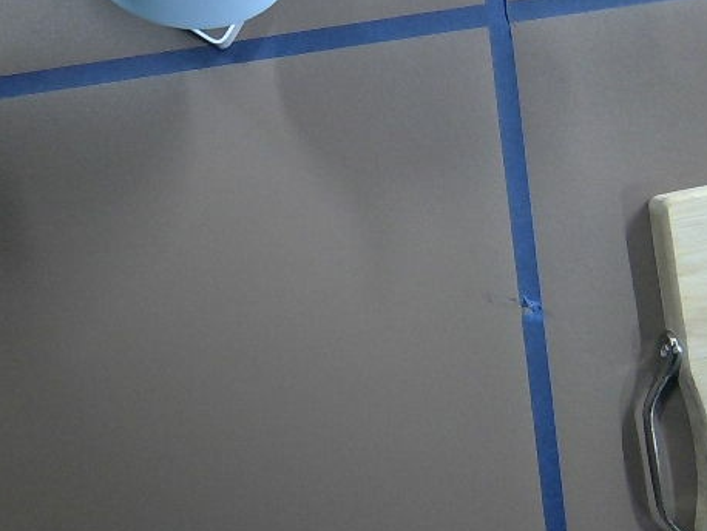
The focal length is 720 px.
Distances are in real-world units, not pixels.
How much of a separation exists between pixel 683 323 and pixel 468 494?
124mm

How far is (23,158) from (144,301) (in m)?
0.085

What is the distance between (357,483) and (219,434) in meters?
0.068

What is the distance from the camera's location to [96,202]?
319 mm

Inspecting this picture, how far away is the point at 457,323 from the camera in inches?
13.18

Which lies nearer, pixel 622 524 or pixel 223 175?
pixel 223 175

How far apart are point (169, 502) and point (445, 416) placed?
0.136m

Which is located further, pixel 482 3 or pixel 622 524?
pixel 622 524

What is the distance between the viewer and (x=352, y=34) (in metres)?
0.319

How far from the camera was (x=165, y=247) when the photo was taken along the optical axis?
32.3 cm

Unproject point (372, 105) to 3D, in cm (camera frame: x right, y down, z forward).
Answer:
(0.9, -7.2, 32.2)

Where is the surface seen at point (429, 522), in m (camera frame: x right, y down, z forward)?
(0.036, 0.121, 0.344)

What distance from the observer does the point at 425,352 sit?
336 mm

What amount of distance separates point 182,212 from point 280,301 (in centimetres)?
6.0

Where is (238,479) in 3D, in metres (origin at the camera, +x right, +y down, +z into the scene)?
(-0.054, 0.100, 0.337)

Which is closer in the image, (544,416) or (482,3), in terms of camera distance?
(482,3)

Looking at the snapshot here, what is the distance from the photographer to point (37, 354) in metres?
0.325

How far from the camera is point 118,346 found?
327 millimetres

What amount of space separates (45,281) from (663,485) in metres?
0.303

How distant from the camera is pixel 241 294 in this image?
0.328 metres

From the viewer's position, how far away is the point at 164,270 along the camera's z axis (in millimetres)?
324
